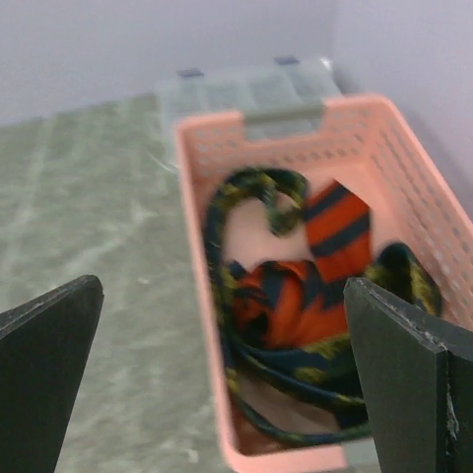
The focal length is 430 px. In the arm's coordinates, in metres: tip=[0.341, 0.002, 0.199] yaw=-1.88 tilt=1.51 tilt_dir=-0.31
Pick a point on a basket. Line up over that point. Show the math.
Basket: pixel (362, 150)
Spot straight below the gripper: (236, 410)
Error right in the picture ≈ 0.127 m
Error up in the picture ≈ 0.256 m
Picture right, in the arm's axes = (cos(yaw), sin(yaw)) = (cos(-1.88), sin(-1.88)) = (-0.304, -0.953)
Picture up, in the arm's axes = (-sin(yaw), cos(yaw)) = (0.953, -0.304)
Move = error right · picture right + error up · picture up = 0.127 · (-0.304, -0.953) + 0.256 · (0.953, -0.304) = (0.205, -0.199) m
New position = tip + move = (0.341, 0.002) + (0.205, -0.199) = (0.546, -0.197) m
Distance to move = √(0.205² + (-0.199)²) = 0.286 m
Lined up already (within 0.02 m)? 0.286 ≥ 0.02, so no
